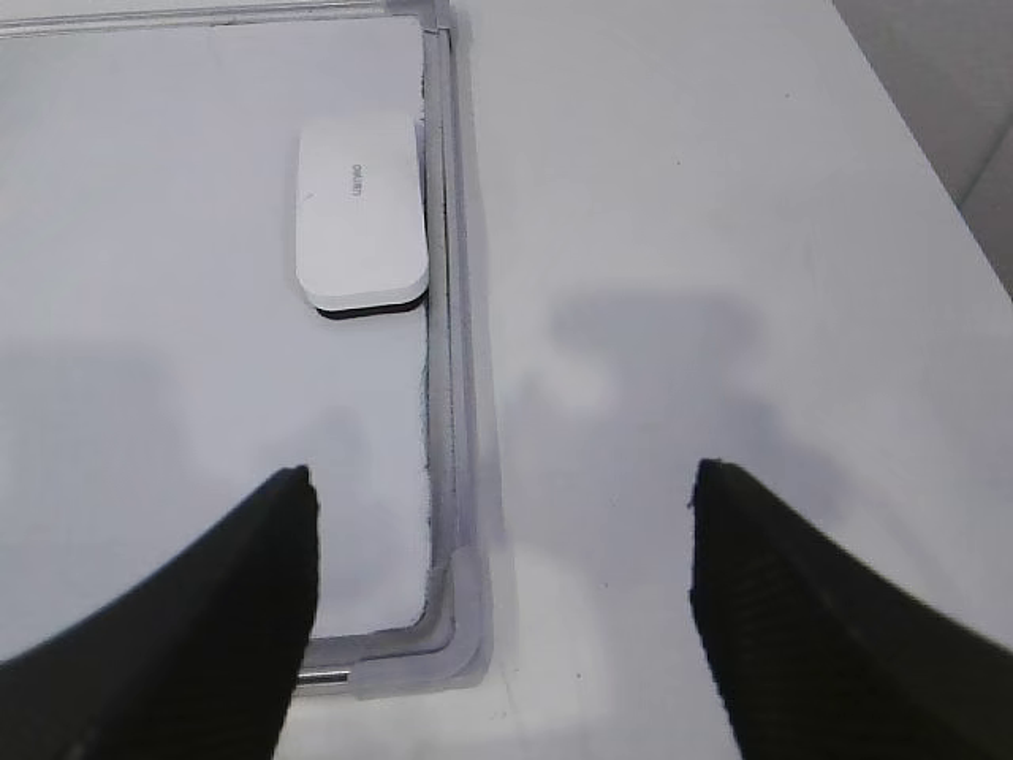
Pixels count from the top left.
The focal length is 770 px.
Question: Tell me how wide the white eraser at (360, 222) is.
Answer: 6.0 centimetres

Question: camera to the white eraser at (360, 222) distance pls
Answer: 37.1 centimetres

